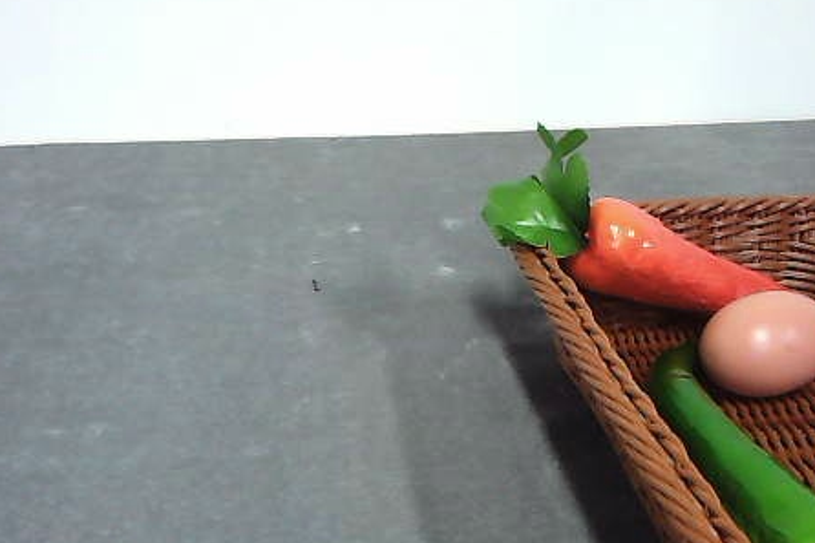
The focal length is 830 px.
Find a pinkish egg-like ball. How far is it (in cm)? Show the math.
Pixel: (768, 344)
Edges: (757, 293), (777, 393)
Apparent size = √((777 - 757)² + (393 - 293)²) = 102 px
Real size ≈ 4.4 cm
Depth = focal length · real size / apparent size = 830 · 4.4 / 102 = 35.8 cm
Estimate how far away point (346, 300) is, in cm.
47.7
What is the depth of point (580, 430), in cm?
37.0
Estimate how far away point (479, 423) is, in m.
0.375
